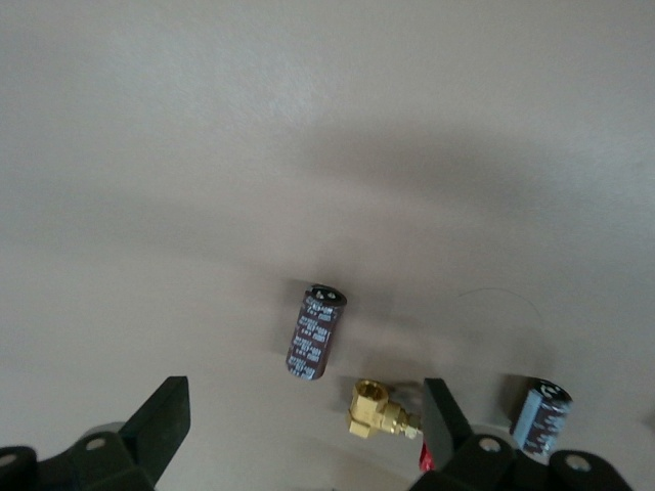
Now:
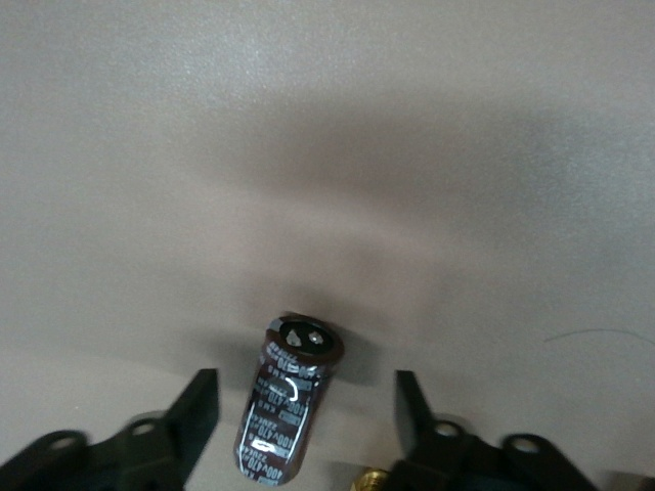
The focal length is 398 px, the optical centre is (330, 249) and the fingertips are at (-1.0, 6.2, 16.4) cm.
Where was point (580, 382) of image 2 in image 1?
[480, 319]
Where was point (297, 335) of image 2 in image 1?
[321, 293]
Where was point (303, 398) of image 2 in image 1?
[326, 325]
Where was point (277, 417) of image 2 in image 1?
[312, 338]
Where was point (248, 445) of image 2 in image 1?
[295, 356]
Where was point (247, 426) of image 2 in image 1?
[294, 344]
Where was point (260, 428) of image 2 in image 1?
[302, 345]
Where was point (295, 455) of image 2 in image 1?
[321, 362]
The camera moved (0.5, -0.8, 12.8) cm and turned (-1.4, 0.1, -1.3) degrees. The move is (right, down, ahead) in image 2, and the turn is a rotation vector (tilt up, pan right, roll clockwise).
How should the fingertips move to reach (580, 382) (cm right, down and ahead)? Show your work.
Match in image 1: (480, 319)
Lens distortion: small
Corrected for the turn = (480, 319) rotated by (1.4, -0.1, 1.3) degrees = (477, 312)
Disparity in x = 477 - 580 = -103 px
Pixels from centre = 477 - 330 = 147 px
Depth = (focal length · move right - pixels from centre · move ahead) / disparity = (398 · 0.5 - 147 · 12.8) / (-103) = (199 - 1881.6) / (-103) = -1682.6 / (-103) = 16.3 cm
Right of the camera ≈ 10.4 cm
Down from the camera ≈ 5.5 cm
From the fingertips = (right, down, depth) - fingertips = (10.4, 5.5, 16.3) - (-1.0, 6.2, 16.4) = (11.4, -0.7, -0.1) cm
Between the fingers? no
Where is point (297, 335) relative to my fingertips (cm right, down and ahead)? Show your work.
Match in image 1: (321, 293)
Lens distortion: small
Corrected for the turn = (321, 293) rotated by (1.4, -0.1, 1.3) degrees = (319, 283)
Disparity in y = 283 - 335 = -52 px
Pixels from centre = 283 - 249 = 34 px
Depth = (focal length · move down - pixels from centre · move ahead) / disparity = (398 · (-0.8) - 34 · 12.8) / (-52) = (-318.4 - 435.2) / (-52) = -753.6 / (-52) = 14.5 cm
Right of the camera = (x - centre x) · depth / focal length = (297 - 330) · 14.5 / 398 = -1.2 cm
Down from the camera = (y - centre y) · depth / focal length = (335 - 249) · 14.5 / 398 = 3.1 cm
From the fingertips = (right, down, depth) - fingertips = (-1.2, 3.1, 14.5) - (-1.0, 6.2, 16.4) = (-0.2, -3.1, -1.9) cm
Between the fingers? no
